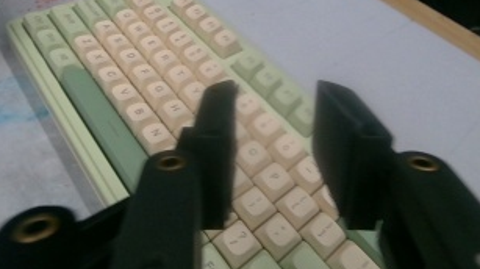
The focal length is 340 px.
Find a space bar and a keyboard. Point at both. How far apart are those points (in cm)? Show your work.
Space bar: pixel (116, 139), depth ≈ 18.9 cm
Keyboard: pixel (125, 50), depth ≈ 23.6 cm
Offset in the image plane ≈ 5.8 cm
Depth offset = 23.6 − 18.9 = 4.7 cm
Total distance = √(offset in the image plane² + depth offset²) = √(5.8² + 4.7²) = 7.5 cm
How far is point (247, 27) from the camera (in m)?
0.333
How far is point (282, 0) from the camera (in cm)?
37.9
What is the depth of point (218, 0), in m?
0.357
